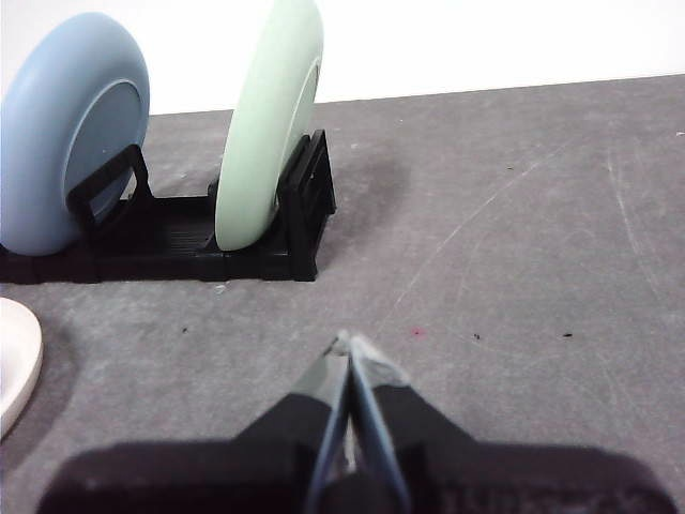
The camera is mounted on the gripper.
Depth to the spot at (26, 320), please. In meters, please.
The spot at (26, 320) sits about 0.319 meters away.
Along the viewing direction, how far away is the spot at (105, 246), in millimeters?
Somewhere near 403 millimeters.
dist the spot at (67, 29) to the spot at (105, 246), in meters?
My estimate is 0.167 meters.
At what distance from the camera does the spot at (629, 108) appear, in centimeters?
The spot at (629, 108) sits about 58.4 centimeters away.
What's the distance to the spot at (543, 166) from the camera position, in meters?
0.482 meters or so.
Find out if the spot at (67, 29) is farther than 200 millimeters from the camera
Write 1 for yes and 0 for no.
1
